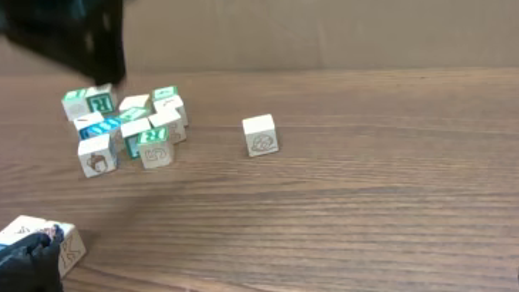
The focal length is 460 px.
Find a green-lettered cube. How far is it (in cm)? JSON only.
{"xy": [155, 147], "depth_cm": 47.0}
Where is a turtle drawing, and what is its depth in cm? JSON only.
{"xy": [263, 141], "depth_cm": 46.5}
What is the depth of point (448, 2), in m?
0.571
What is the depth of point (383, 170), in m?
0.422
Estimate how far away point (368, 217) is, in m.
0.370
